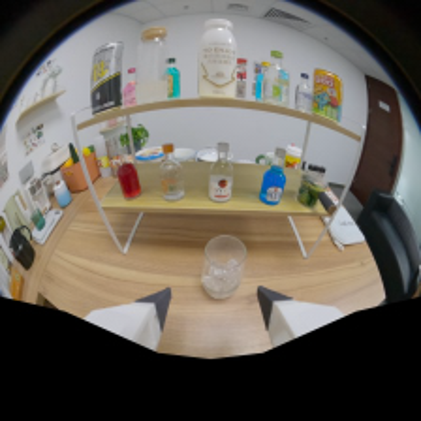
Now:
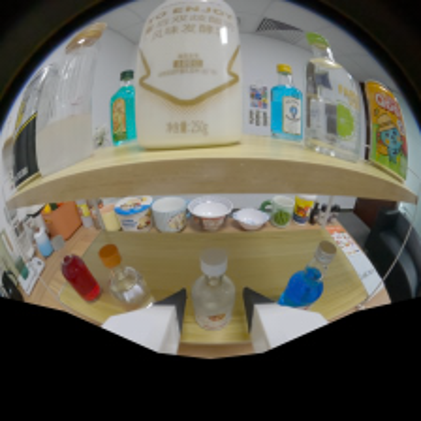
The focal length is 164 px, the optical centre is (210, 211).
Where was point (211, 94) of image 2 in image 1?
[226, 84]
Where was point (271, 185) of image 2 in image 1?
[241, 106]
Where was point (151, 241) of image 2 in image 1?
hidden
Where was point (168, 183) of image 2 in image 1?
[216, 104]
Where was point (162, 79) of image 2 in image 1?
[212, 78]
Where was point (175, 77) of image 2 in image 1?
[216, 78]
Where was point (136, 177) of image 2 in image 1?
[207, 102]
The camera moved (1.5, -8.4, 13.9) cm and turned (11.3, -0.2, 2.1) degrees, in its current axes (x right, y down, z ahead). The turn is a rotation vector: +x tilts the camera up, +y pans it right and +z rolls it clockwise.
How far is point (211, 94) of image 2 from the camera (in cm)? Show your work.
Same point in image 1: (226, 84)
Lens distortion: too large to triangulate
Depth by eye ≈ 4.8 cm
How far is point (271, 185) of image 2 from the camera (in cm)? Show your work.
Same point in image 1: (241, 106)
Lens distortion: too large to triangulate
Depth by eye ≈ 4.6 cm
